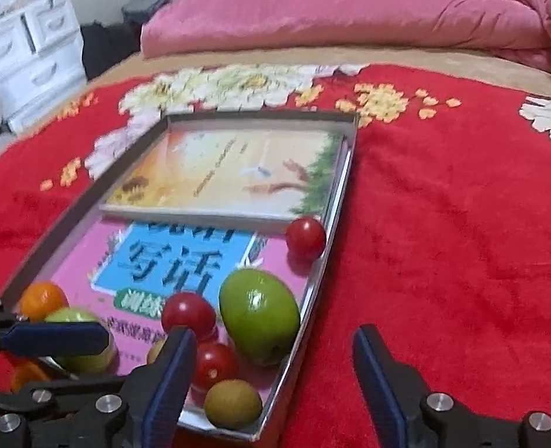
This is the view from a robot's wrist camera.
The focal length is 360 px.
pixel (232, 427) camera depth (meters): 0.141
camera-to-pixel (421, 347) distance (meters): 0.175
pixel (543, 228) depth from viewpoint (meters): 0.208
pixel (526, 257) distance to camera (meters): 0.198
